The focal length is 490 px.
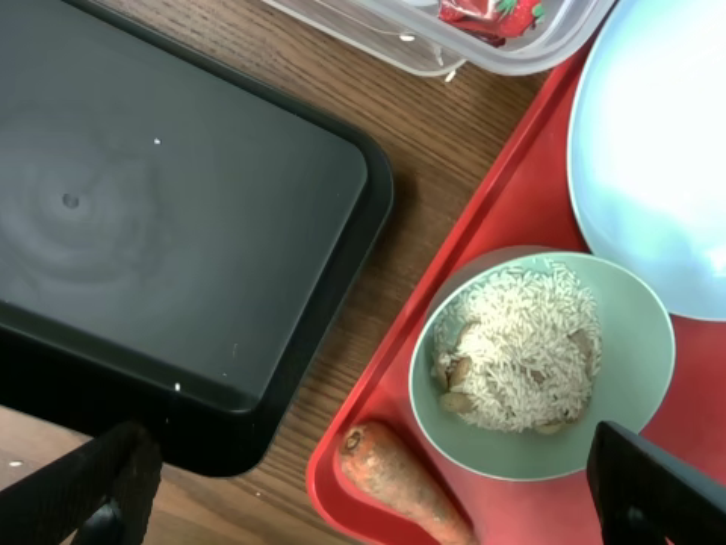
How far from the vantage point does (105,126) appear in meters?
0.225

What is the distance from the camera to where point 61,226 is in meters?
0.241

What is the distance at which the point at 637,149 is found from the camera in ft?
0.747

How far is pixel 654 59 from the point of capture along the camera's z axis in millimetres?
214

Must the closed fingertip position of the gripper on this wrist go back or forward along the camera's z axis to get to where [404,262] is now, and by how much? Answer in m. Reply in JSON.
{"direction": "forward", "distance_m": 0.156}

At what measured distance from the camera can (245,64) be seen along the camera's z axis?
0.217 metres

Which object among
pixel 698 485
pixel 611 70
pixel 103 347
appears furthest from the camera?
pixel 103 347

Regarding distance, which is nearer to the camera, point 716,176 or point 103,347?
point 716,176

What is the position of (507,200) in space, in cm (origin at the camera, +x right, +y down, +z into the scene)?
(7.0, -3.5, 23.8)

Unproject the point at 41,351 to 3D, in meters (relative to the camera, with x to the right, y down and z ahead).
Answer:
(-0.170, 0.042, 0.261)

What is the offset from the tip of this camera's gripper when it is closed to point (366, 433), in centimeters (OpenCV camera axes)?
(0.1, 5.2, 16.6)

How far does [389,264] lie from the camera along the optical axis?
252mm

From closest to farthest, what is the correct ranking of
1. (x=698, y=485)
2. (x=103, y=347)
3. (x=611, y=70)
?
(x=698, y=485), (x=611, y=70), (x=103, y=347)

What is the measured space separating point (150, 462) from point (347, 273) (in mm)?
138

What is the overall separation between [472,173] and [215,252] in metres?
0.132

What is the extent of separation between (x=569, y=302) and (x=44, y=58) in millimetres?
267

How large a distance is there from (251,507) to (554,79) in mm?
296

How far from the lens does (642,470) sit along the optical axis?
7.6cm

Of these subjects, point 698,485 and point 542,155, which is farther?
point 542,155

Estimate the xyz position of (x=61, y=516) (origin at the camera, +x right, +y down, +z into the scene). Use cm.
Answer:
(-4.3, 3.5, 7.0)

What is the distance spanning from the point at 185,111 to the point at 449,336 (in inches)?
6.54

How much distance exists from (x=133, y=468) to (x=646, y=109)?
24.3 centimetres

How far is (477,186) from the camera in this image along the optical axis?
0.778 feet

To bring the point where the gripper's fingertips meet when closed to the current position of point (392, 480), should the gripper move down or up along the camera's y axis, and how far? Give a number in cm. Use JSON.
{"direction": "down", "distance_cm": 7.6}

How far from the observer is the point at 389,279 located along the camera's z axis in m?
0.254

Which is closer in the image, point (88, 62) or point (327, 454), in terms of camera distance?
point (88, 62)

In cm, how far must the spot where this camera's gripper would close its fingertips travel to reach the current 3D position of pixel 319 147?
16.2
